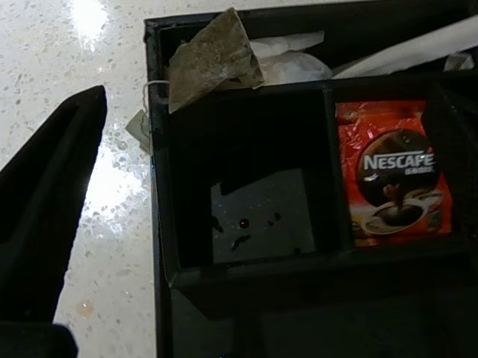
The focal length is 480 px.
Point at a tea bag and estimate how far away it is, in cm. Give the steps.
Position in the image: (213, 64)
Edges: (168, 70), (250, 46)
Apparent span = sqrt((250 - 168)^2 + (70 - 46)^2) = 85 px
Real span ≈ 3.7 cm
Distance from the camera = focal length * real span / apparent span = 480 * 3.7 / 85 = 20.9 cm
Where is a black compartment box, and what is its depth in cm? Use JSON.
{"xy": [248, 197], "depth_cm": 27.2}
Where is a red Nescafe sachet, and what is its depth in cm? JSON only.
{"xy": [395, 183], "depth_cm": 24.5}
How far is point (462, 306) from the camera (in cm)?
25.9
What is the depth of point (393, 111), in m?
0.240
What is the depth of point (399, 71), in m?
0.241
